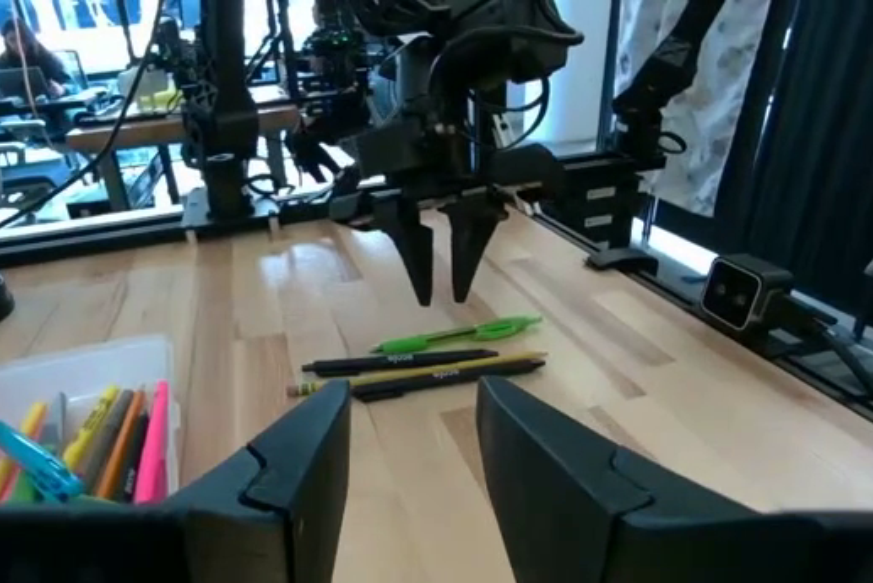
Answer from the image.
Swiping the green pen @ [507, 326] away from the gripper: left or right, from the camera's view?
(A) right
(B) left
A
Tap the blue pen @ [56, 482] on its side nearest the green pen @ [507, 326]. Does it scoot right or left as the camera sees it?
(A) left
(B) right
A
Taking horizontal pixel position as a number rising toward the right, does the black pen @ [402, 360] score lower than the blue pen @ [56, 482]?
(A) no
(B) yes
A
